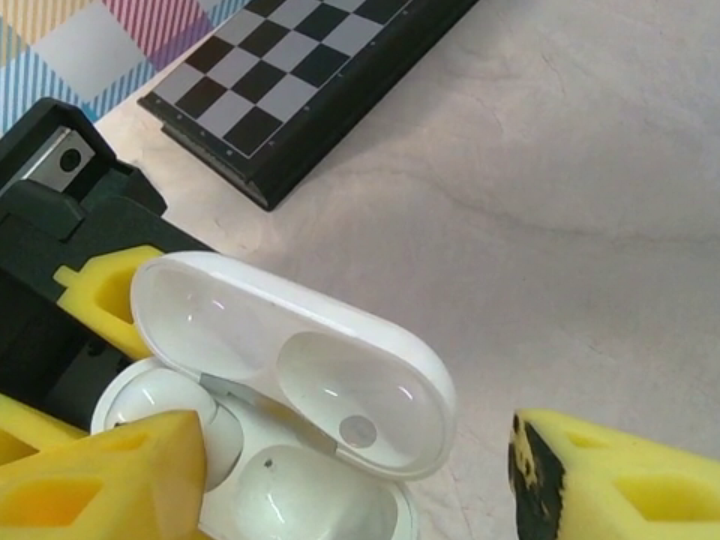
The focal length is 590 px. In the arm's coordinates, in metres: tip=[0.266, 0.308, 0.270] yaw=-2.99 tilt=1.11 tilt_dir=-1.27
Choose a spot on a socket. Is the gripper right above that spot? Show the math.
Socket: pixel (326, 522)
Spot straight below the gripper: (356, 440)
Gap right in the picture ≈ -0.006 m
Gap up in the picture ≈ -0.011 m
Picture right, in the arm's axes = (cos(yaw), sin(yaw)) = (cos(-2.99), sin(-2.99)) = (-0.989, -0.151)
Picture up, in the arm's axes = (-sin(yaw), cos(yaw)) = (0.151, -0.989)
Move = gap right * picture right + gap up * picture up = -0.006 * (-0.989, -0.151) + (-0.011) * (0.151, -0.989) = (0.004, 0.012) m
Goal = tip + move = (0.266, 0.308) + (0.004, 0.012) = (0.270, 0.320) m
Length of the move = sqrt(0.004^2 + 0.012^2) = 0.013 m
Lined up (within 0.02 m)? 0.013 < 0.02, so yes
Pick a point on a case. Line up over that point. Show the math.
Case: pixel (311, 359)
Spot straight below the gripper: (356, 440)
Gap right in the picture ≈ -0.004 m
Gap up in the picture ≈ 0.009 m
Picture right, in the arm's axes = (cos(yaw), sin(yaw)) = (cos(-2.99), sin(-2.99)) = (-0.989, -0.151)
Picture up, in the arm's axes = (-sin(yaw), cos(yaw)) = (0.151, -0.989)
Move = gap right * picture right + gap up * picture up = -0.004 * (-0.989, -0.151) + 0.009 * (0.151, -0.989) = (0.005, -0.008) m
Goal = tip + move = (0.266, 0.308) + (0.005, -0.008) = (0.271, 0.300) m
Length of the move = sqrt(0.005^2 + (-0.008)^2) = 0.009 m
Lined up before the move (within 0.02 m)? 0.009 < 0.02, so yes
